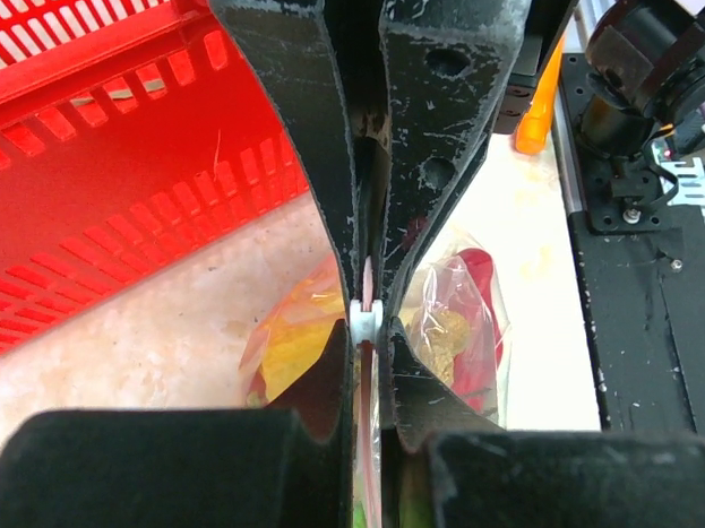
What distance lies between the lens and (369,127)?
11.0 cm

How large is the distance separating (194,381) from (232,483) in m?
0.372

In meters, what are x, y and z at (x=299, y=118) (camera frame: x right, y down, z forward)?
(-0.011, -0.031, 0.104)

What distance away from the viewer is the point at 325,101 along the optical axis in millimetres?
97

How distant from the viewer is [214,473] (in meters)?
0.031

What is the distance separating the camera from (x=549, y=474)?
0.030 metres

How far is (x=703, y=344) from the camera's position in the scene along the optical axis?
36.7 centimetres

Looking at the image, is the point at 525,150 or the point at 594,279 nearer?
the point at 594,279

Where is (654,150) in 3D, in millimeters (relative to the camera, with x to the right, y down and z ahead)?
(277, -104, 436)

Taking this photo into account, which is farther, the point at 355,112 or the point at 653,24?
the point at 653,24

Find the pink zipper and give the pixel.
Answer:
(368, 396)

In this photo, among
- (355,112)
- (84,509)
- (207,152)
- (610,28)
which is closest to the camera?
(84,509)

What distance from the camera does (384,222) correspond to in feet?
0.411

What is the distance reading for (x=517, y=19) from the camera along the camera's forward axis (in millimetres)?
72

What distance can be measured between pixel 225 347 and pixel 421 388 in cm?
31.7

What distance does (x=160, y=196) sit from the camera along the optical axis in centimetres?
31.5

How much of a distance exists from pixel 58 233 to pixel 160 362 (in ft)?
0.437

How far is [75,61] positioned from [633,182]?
41.0 centimetres
